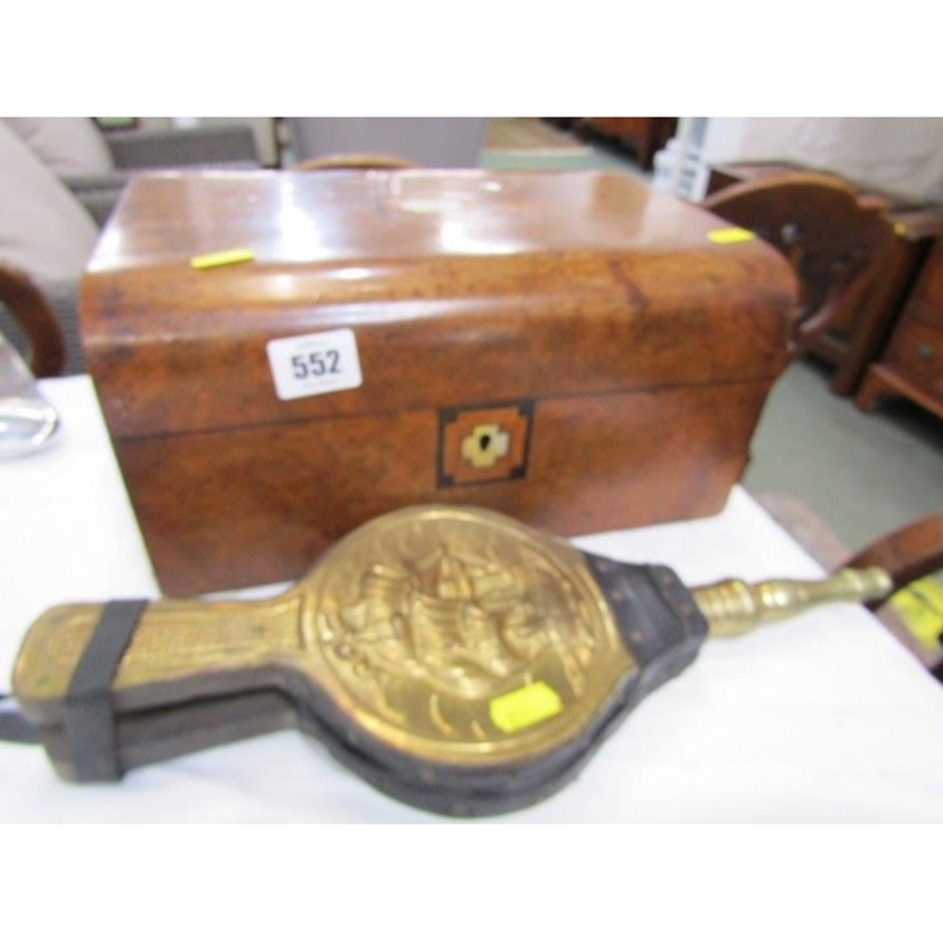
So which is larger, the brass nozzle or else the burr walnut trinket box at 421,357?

The burr walnut trinket box.

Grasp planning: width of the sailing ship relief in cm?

About 10.4 centimetres.

